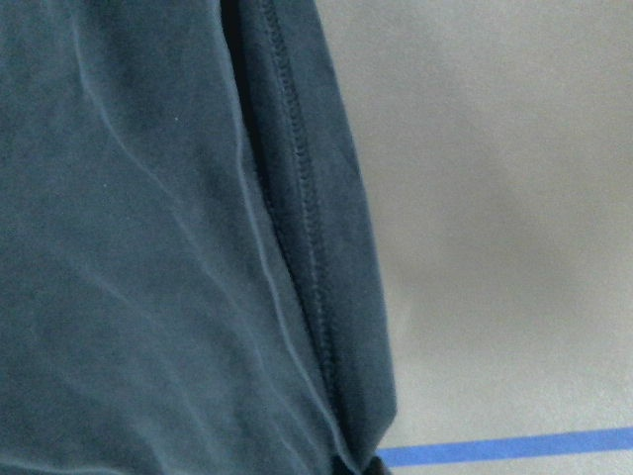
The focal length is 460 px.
Has point (89, 361) got more than 0.1 meters of space between it and the camera? Yes.
Depth to point (51, 265), please. The distance between the lens and point (51, 265) is 0.225 meters.
Please give distance of point (399, 252) from point (189, 217). The estimated distance from point (189, 217) to point (399, 252) is 0.089 meters.
From the camera's point of view, is point (456, 420) more than 0.1 meters away? Yes.
When you look at this picture and think about how far things are from the camera, which would you say is nearer, point (189, 217) or point (75, 260)? Of point (189, 217) and point (75, 260), the lower depth value goes to point (189, 217).
what is distance of point (399, 252) to the camera The depth of point (399, 252) is 0.192 meters.
